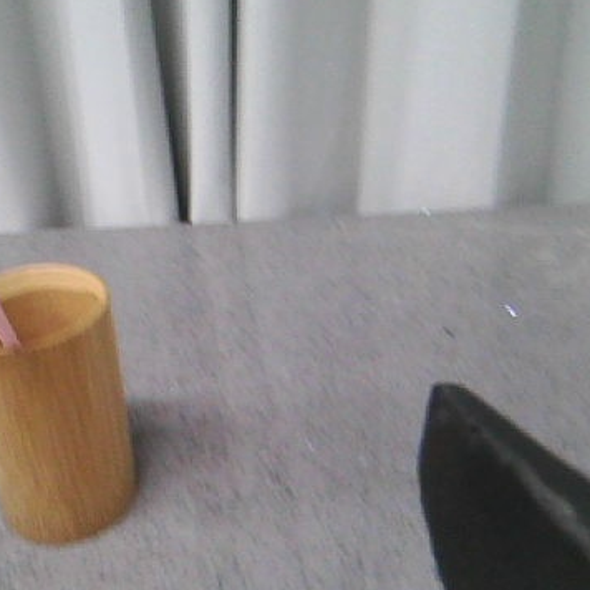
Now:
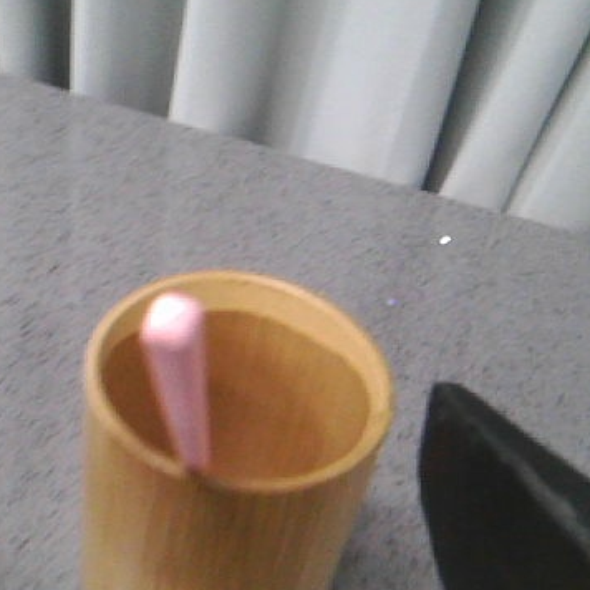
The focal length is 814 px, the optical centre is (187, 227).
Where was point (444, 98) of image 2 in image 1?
[166, 158]
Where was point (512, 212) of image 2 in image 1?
[239, 218]
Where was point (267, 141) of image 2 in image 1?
[69, 224]
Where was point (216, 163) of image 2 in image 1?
[30, 249]
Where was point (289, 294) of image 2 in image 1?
[52, 271]
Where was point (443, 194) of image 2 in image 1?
[192, 221]
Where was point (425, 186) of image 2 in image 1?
[181, 220]
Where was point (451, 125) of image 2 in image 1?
[181, 174]
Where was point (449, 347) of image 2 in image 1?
[206, 307]
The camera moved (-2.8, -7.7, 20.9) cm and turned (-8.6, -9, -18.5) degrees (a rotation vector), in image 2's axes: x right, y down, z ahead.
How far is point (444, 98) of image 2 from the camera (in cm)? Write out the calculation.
In image 1: (166, 158)
Lens distortion: small
Without the rotation = (166, 158) rotated by (8.6, 9, 18.5) degrees = (338, 51)
Parallax in x = 338 - 444 = -106 px
Pixels from centre = 338 - 187 = 151 px
Depth = (focal length × move right - pixels from centre × move ahead) / parallax = (814 × (-2.8) - 151 × 20.9) / (-106) = (-2279.2 - 3155.9) / (-106) = -5435.1 / (-106) = 51.3 cm
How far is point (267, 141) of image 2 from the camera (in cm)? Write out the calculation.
In image 1: (69, 224)
Lens distortion: small
Without the rotation = (69, 224) rotated by (8.6, 9, 18.5) degrees = (222, 86)
Parallax in y = 86 - 141 = -55 px
Pixels from centre = 86 - 227 = -141 px
Depth = (focal length × move down - pixels from centre × move ahead) / parallax = (814 × (-7.7) - (-141) × 20.9) / (-55) = (-6267.8 - (-2946.9)) / (-55) = -3320.9 / (-55) = 60.4 cm
